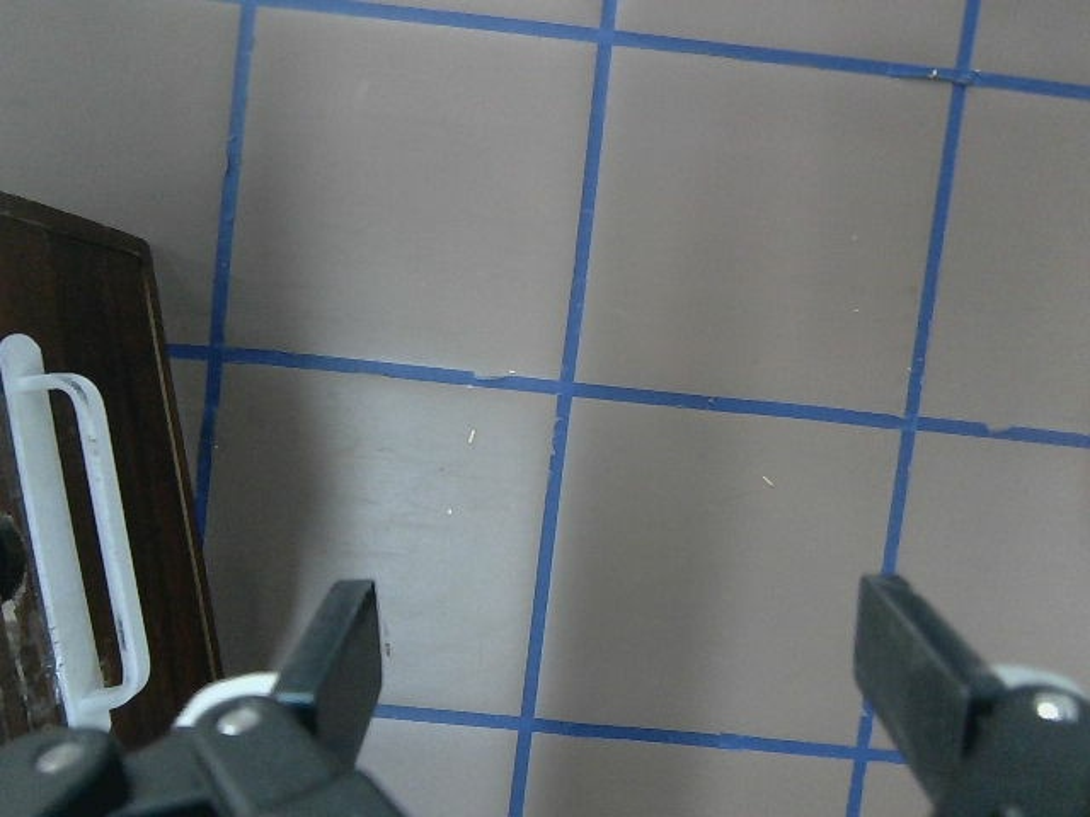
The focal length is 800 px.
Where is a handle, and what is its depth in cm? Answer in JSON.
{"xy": [89, 702], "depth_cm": 37.5}
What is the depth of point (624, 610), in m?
0.550
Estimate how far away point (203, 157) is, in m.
0.523
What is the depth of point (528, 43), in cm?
52.5
